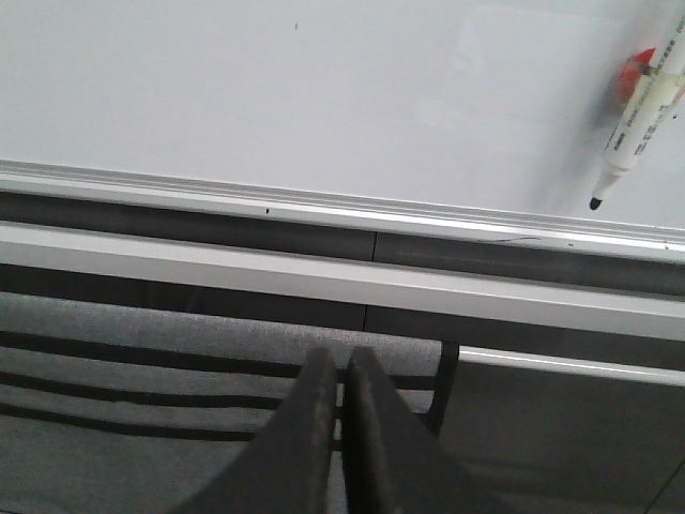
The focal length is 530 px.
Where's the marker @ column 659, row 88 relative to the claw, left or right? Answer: Right, I think.
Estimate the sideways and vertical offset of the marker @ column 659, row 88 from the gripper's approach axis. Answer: Move the gripper 5.2in right and 2.0in up.
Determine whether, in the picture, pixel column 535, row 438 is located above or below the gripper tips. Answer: Pixel column 535, row 438 appears below the gripper tips in the picture.
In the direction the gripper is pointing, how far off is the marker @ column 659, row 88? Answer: 5.1in ahead.
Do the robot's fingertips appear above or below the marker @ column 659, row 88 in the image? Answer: In the image, the robot's fingertips are below the marker @ column 659, row 88.
